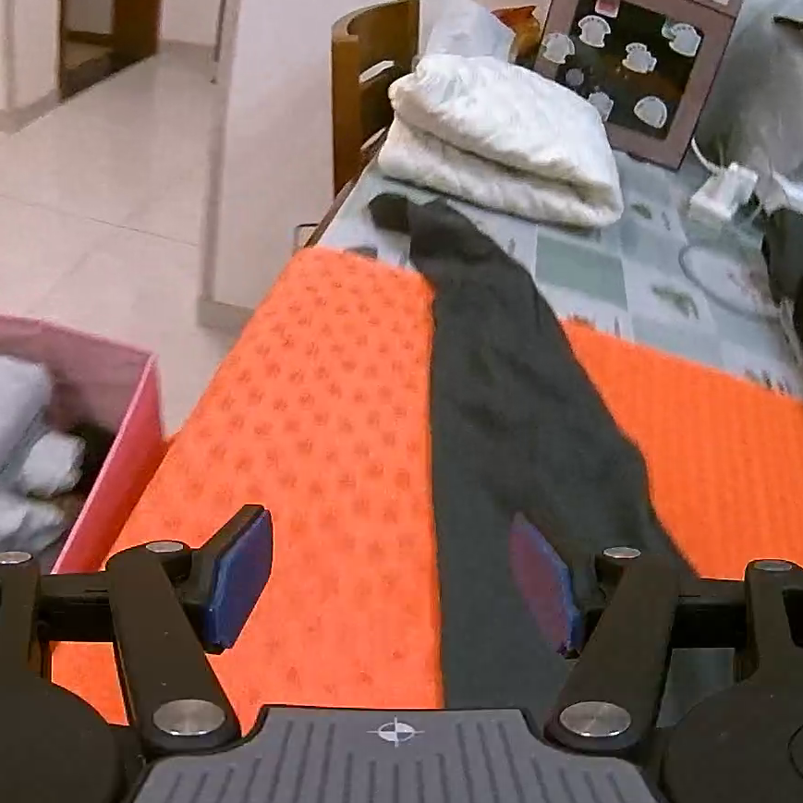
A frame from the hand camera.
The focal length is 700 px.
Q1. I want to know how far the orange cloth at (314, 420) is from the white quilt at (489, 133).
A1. 379 millimetres

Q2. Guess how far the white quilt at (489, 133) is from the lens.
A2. 666 millimetres

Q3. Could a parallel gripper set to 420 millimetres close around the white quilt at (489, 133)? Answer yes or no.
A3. Yes

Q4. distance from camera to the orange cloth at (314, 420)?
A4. 433 millimetres

